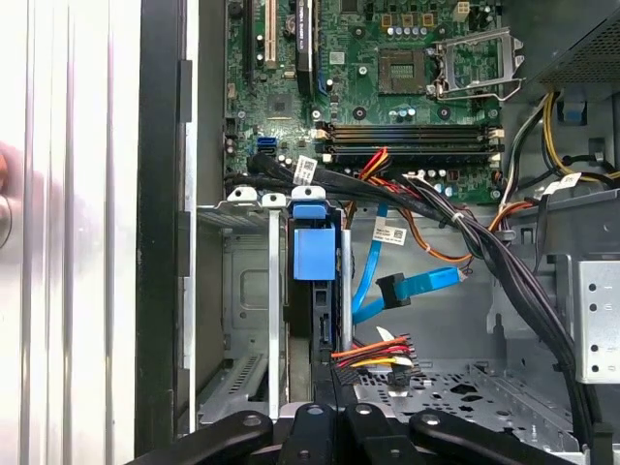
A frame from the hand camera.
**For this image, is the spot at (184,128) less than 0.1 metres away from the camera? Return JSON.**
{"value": false}

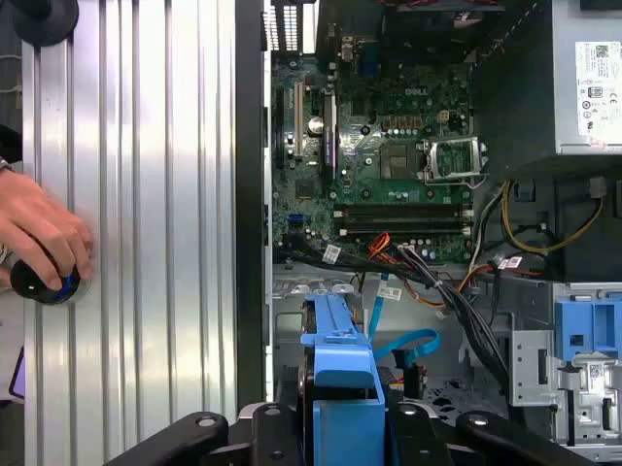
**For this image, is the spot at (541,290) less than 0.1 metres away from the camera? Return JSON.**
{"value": false}

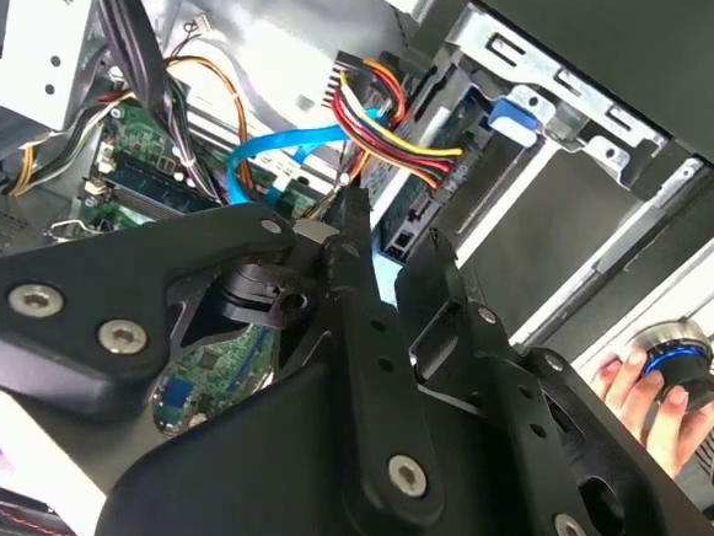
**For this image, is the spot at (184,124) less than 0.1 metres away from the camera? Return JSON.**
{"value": false}

